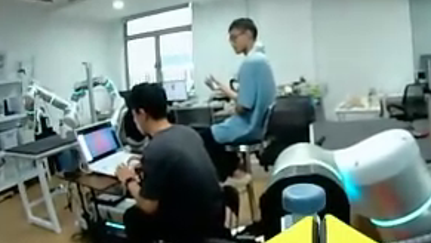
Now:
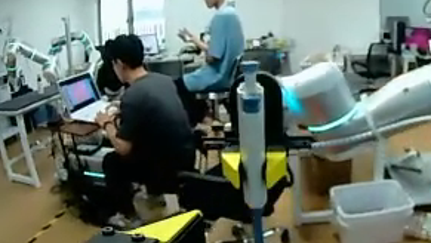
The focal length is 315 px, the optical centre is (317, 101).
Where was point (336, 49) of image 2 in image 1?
[372, 93]
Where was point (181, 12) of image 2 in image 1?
[208, 57]
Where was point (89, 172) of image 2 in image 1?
[111, 223]
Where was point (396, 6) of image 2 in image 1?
[429, 44]
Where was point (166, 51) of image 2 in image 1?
[196, 97]
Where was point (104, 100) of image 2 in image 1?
[126, 150]
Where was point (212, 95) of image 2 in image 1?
[243, 147]
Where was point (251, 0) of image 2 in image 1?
[280, 44]
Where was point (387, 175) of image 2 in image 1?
out of view
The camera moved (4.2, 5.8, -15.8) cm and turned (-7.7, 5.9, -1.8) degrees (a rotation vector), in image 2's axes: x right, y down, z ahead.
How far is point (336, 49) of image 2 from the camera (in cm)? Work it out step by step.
Match in image 1: (372, 93)
Lens distortion: small
Corrected for the turn = (372, 93) rotated by (7.7, -5.9, 1.8) degrees = (340, 52)
Parallax in x = 340 - 336 = 4 px, too small to triangulate
Depth ~ 386.3 cm
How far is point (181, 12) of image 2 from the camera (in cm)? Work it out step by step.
Match in image 1: (208, 57)
Lens distortion: too large to triangulate
Depth ~ 485.7 cm
